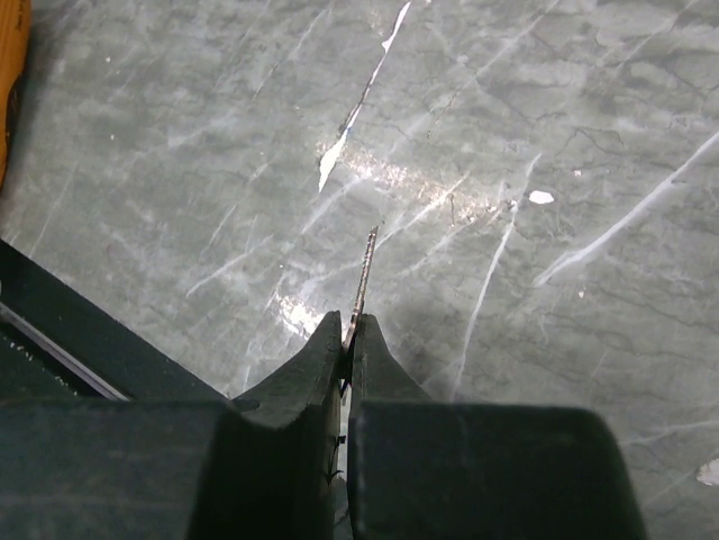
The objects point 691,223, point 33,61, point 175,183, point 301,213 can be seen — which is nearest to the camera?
point 691,223

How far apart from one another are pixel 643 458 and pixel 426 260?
0.331 feet

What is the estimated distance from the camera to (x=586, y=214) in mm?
159

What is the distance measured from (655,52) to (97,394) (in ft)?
0.94

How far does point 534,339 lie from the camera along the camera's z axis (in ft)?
0.53

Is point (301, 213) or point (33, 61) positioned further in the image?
point (33, 61)

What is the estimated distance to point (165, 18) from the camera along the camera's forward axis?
227 millimetres

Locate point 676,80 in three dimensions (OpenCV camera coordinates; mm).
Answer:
(109, -66, 154)

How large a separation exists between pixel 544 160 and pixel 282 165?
11.0cm

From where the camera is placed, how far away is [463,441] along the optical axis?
0.03m

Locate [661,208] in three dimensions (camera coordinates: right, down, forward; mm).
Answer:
(102, -20, 152)

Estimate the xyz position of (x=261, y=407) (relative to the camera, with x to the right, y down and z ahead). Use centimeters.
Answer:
(-1.7, 2.2, 7.1)

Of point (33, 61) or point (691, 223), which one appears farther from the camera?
point (33, 61)

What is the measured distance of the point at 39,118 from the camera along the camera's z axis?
0.25m

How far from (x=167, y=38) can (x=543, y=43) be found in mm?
183

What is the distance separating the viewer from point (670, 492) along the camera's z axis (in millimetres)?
144

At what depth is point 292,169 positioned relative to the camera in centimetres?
19.7

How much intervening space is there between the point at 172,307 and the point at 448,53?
0.552ft

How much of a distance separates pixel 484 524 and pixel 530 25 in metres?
0.19

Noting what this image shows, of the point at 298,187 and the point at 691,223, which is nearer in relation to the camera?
the point at 691,223

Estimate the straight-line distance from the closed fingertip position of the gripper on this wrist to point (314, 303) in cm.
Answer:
4.3

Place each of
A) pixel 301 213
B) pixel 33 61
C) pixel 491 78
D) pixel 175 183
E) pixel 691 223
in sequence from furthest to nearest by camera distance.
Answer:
pixel 33 61
pixel 175 183
pixel 301 213
pixel 491 78
pixel 691 223

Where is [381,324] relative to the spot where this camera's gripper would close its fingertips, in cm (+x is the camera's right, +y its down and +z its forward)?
(1.1, 0.4, 3.0)

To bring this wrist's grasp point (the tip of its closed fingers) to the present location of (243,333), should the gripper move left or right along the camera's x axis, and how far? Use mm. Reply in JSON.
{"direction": "left", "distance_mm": 50}

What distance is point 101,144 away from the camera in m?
0.23

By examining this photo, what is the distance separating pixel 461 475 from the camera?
3.1 cm

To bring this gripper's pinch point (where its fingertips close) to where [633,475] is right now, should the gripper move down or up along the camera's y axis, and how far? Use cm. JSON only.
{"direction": "down", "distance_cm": 5.2}
